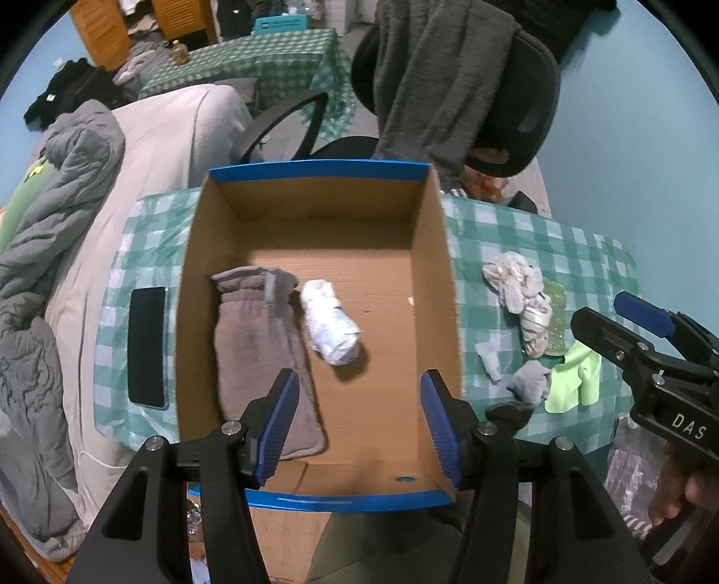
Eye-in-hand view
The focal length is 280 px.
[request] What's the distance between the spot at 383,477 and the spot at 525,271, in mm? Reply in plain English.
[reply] The estimated distance from the spot at 525,271 to the spot at 383,477 is 289 mm.
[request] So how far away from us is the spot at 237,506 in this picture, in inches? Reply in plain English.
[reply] In camera coordinates, the spot at 237,506 has a depth of 1.8 in.
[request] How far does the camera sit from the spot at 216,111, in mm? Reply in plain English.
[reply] In this image, the depth of the spot at 216,111 is roughly 735 mm.
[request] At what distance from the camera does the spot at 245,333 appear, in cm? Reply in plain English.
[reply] Looking through the camera, the spot at 245,333 is about 25.0 cm away.
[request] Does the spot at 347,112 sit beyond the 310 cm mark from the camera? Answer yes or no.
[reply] no
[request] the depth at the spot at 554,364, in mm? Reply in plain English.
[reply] In this image, the depth of the spot at 554,364 is roughly 315 mm.
